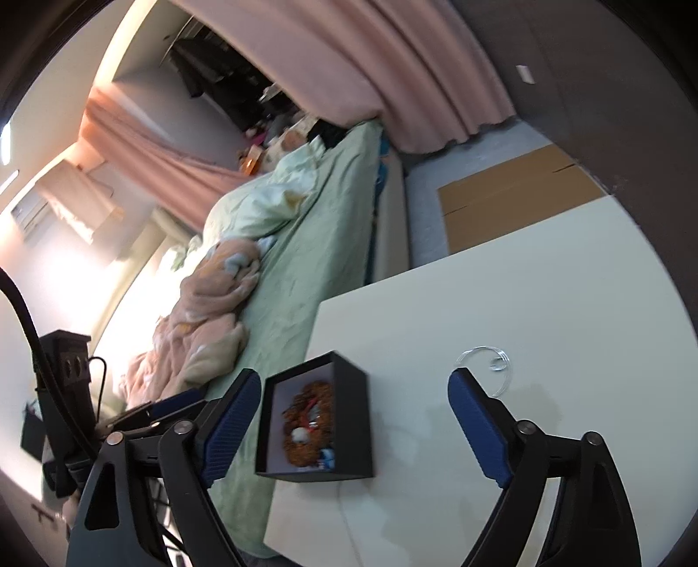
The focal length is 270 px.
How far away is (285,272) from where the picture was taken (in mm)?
595

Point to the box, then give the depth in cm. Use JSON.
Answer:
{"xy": [349, 393], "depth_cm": 24.3}

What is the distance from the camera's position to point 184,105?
5.071 feet

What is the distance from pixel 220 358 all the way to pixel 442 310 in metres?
0.409

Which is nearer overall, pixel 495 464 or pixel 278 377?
pixel 495 464

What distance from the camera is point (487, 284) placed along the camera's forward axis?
252 mm

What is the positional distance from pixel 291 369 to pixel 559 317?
10.56 inches

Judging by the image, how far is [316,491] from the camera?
0.227 meters

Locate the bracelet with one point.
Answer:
(499,363)

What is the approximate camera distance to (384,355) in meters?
0.288

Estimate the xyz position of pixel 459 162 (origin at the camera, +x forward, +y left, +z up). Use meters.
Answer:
(1.243, -0.577, 0.751)

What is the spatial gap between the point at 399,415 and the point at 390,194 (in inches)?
36.32

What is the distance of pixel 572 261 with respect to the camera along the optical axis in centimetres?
19.2

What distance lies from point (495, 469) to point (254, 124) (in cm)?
253.0

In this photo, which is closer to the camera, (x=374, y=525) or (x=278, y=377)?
(x=374, y=525)

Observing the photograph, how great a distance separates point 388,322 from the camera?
1.026 feet

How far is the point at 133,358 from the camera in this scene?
3.688 ft

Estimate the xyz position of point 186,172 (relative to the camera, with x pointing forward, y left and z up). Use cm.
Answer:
(161.6, 129.1, 99.2)

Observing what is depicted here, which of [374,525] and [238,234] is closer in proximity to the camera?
[374,525]
